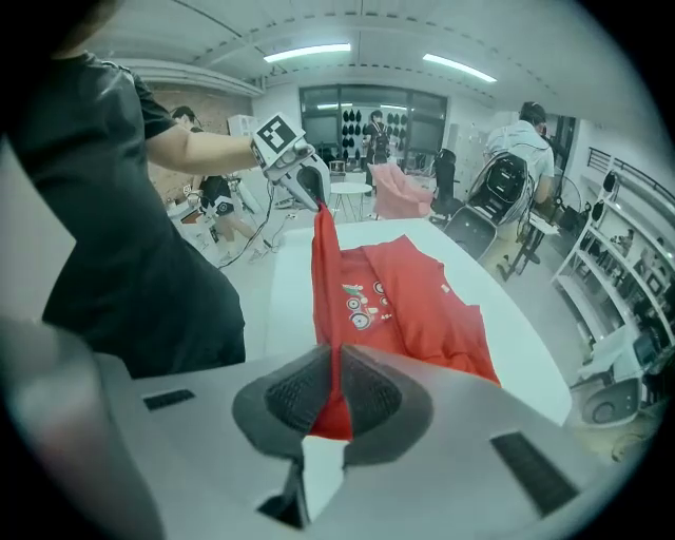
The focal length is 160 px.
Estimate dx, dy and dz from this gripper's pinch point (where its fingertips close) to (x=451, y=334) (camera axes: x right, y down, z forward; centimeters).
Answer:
(21.2, 6.7, 12.6)

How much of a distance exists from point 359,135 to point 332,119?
2.512 ft

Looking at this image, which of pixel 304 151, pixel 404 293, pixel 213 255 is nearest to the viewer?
pixel 304 151

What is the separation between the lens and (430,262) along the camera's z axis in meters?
0.38

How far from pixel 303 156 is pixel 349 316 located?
321 millimetres

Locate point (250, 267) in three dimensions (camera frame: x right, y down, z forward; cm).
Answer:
(-99.0, 0.2, 171.3)

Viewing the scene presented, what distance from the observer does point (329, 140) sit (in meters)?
3.41

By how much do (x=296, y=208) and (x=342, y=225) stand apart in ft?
8.35

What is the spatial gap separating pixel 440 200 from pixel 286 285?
2.22m

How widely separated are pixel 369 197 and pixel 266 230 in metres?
2.26

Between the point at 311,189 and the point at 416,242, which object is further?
the point at 416,242

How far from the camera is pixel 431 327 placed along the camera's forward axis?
25.0 cm

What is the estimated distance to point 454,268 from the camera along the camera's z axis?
1.326ft

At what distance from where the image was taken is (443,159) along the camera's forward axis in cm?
147.3

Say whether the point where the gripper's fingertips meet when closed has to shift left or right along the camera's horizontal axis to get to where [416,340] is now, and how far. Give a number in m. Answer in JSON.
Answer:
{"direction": "right", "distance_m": 0.142}

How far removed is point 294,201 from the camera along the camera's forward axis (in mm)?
2883

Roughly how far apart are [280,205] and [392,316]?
3163 millimetres

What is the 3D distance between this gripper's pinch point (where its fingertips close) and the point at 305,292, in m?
0.27

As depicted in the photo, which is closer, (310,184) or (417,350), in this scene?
(417,350)

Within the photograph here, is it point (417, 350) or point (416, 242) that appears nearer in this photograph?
point (417, 350)

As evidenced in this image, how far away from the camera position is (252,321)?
122.0cm

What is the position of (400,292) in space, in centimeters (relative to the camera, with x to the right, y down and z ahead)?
(13.1, 5.2, 30.8)

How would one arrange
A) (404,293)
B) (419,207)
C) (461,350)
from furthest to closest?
1. (419,207)
2. (404,293)
3. (461,350)

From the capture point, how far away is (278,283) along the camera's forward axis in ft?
1.27

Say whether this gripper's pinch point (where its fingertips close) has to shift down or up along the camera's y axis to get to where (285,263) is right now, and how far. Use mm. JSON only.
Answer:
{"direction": "up", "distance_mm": 65}

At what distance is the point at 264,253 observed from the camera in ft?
6.21

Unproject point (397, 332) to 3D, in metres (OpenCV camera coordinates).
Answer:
(0.112, 0.121, 0.270)
